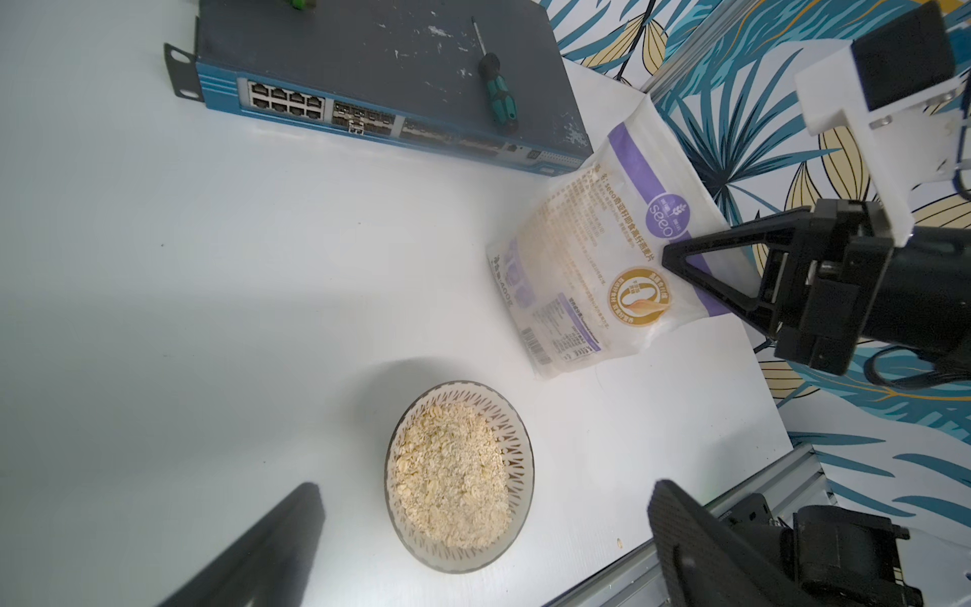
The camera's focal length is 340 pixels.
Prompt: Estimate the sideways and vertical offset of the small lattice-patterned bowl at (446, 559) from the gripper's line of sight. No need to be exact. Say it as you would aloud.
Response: Left by two centimetres and down by fifteen centimetres

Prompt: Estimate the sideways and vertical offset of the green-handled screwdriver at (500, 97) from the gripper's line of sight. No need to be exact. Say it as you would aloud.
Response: Right by two centimetres and up by eleven centimetres

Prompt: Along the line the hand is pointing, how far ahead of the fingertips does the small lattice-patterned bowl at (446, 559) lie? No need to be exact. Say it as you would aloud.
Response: Six centimetres

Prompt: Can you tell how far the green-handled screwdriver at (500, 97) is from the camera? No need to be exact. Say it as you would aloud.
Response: Thirty-eight centimetres

